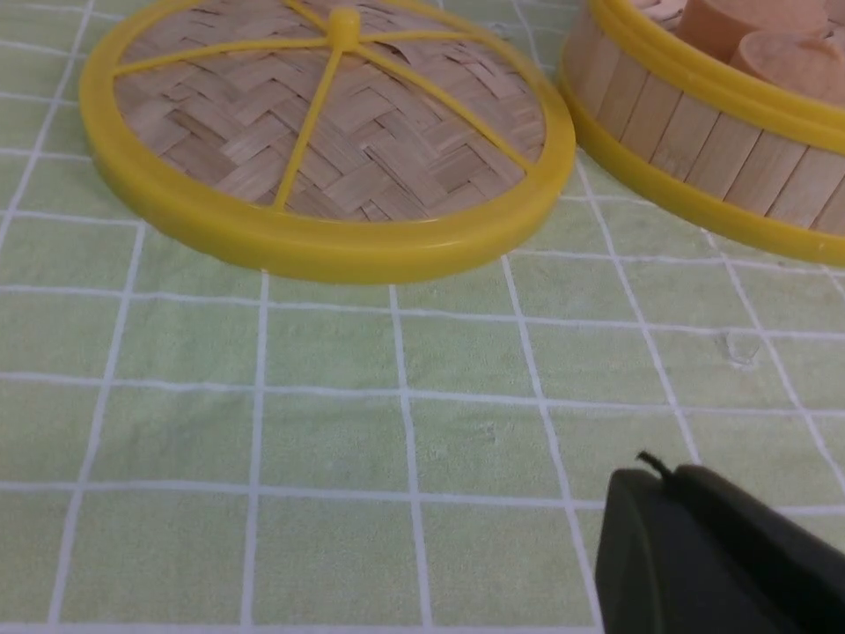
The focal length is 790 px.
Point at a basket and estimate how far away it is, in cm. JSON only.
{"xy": [766, 164], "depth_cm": 32.6}
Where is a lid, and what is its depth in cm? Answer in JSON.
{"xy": [348, 113], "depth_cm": 32.5}
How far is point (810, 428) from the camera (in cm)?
27.8
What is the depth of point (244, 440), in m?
0.241
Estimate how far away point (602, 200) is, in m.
0.359
